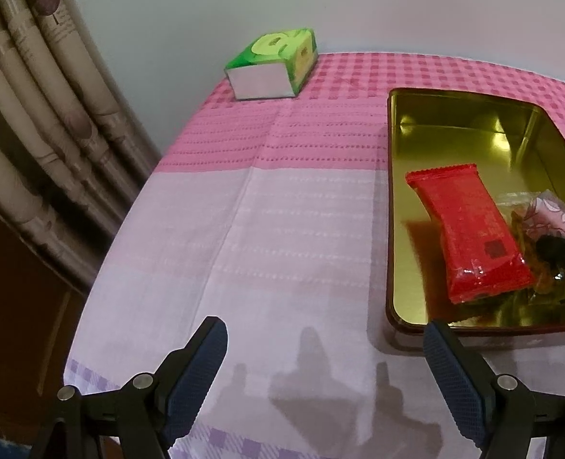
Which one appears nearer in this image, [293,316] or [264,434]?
[264,434]

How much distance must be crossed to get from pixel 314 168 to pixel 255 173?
6.1 cm

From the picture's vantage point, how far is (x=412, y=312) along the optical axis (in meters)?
0.178

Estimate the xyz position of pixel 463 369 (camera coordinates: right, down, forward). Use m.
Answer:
(0.052, 0.041, 0.068)

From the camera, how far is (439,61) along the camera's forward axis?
37.2 centimetres

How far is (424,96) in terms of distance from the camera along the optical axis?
253mm

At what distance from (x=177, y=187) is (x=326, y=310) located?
0.724 feet

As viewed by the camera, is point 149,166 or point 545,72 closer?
point 545,72

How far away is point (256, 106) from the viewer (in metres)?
0.385

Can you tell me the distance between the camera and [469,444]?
0.116 meters

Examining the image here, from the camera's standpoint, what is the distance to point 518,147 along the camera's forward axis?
0.235m

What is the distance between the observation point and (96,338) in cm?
23.2

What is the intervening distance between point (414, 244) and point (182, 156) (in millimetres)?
294

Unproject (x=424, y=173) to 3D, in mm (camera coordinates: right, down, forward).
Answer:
(107, -43, 203)

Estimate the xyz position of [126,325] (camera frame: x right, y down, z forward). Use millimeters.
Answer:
(-145, 84, 232)

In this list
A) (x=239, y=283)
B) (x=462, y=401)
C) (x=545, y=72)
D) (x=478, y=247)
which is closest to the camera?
(x=462, y=401)

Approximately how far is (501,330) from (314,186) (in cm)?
19.7

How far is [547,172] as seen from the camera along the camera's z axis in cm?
20.8

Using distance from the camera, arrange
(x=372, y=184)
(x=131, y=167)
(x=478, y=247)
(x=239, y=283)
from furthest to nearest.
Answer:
(x=131, y=167) > (x=372, y=184) > (x=239, y=283) > (x=478, y=247)

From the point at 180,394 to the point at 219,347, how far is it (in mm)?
32

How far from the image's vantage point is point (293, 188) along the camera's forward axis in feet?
0.901

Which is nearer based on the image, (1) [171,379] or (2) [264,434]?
(1) [171,379]

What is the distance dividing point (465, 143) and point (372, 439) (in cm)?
28.0
